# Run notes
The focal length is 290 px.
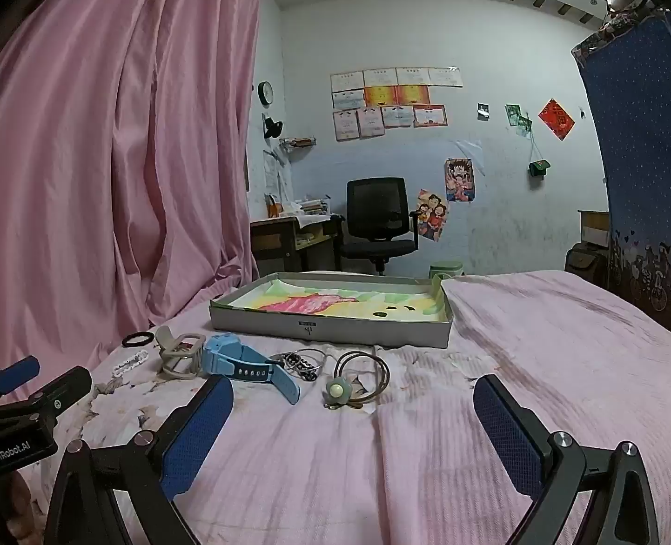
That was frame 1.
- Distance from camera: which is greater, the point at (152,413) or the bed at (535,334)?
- The bed at (535,334).
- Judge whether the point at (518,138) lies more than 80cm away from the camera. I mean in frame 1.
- Yes.
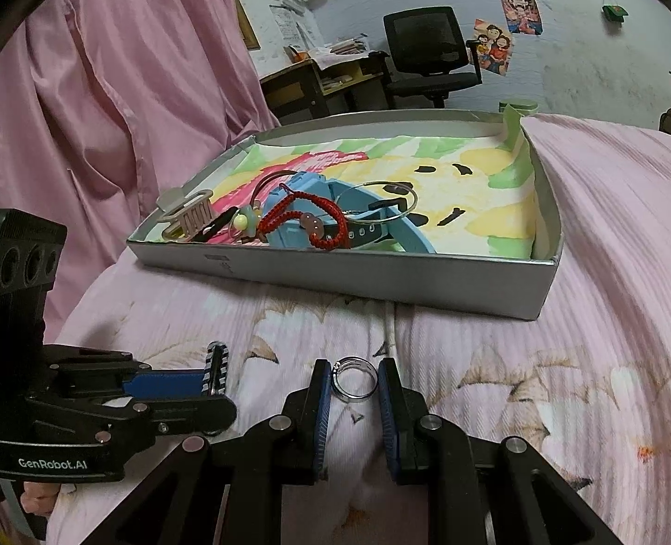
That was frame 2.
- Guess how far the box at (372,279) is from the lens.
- 12.4cm.
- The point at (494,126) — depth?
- 24.1cm.
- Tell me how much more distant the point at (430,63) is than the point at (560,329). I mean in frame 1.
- 162.3cm.
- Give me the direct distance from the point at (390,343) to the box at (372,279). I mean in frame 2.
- 2.9cm.
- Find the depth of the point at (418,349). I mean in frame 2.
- 10.4cm.
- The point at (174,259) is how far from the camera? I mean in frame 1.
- 88.1cm.
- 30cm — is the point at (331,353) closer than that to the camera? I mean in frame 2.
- Yes.
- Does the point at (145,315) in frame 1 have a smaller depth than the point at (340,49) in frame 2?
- Yes.
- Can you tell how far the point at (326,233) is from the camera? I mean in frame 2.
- 13.0cm.
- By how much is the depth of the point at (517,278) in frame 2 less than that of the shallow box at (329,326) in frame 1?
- 25.9cm.
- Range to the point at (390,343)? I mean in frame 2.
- 11.1cm.
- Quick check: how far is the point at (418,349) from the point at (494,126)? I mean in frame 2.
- 26.9cm.
